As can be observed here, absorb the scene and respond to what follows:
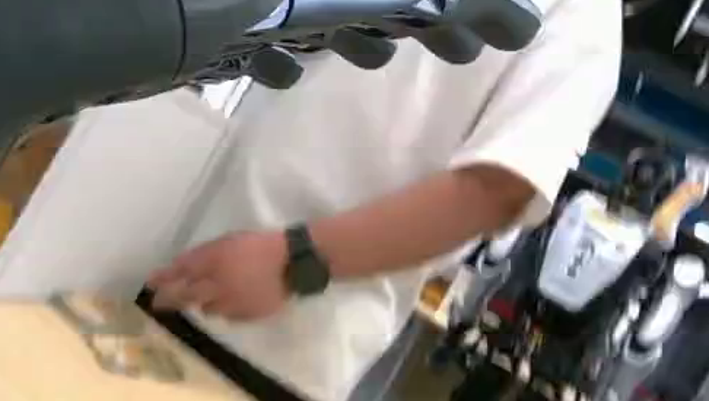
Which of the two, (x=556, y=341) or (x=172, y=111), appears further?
(x=556, y=341)

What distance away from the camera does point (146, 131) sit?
0.597m

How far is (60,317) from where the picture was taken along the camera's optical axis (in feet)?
1.910

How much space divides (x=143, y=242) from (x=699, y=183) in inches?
70.53

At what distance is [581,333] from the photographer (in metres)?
1.969

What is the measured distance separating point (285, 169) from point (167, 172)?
12.8 cm

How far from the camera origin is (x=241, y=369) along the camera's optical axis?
27.86 inches

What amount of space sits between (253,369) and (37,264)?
0.255m

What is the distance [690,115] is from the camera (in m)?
3.931

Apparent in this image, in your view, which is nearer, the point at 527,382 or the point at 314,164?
the point at 314,164

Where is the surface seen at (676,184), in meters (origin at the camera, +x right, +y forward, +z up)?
(1.037, 1.969, 0.052)

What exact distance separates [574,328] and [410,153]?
152.4 cm

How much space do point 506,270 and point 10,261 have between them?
1.852m

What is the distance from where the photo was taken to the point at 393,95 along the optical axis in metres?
0.691

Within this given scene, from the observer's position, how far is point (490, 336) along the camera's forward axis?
6.935 feet

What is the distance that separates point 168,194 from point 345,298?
21.8 cm

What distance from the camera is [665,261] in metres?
1.904

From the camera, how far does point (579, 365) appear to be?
1.958 m

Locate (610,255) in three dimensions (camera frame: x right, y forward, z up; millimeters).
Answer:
(798, 1915, -173)

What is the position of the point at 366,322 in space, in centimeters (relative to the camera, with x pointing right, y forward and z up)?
(1.4, 69.7, -13.6)

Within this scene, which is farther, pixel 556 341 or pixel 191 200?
pixel 556 341
